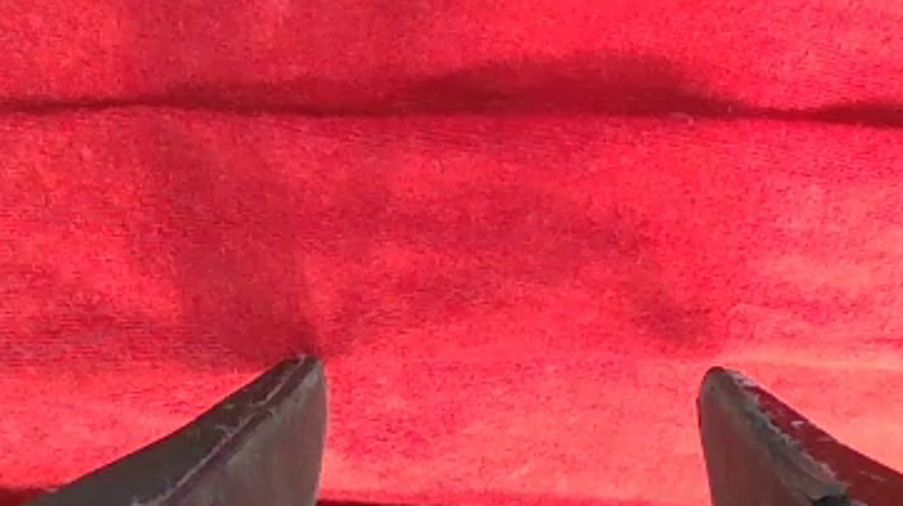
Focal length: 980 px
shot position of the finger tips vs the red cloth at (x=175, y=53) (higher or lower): lower
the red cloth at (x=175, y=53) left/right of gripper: left
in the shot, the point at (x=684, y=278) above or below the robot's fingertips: above
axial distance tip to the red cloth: 0.7 in
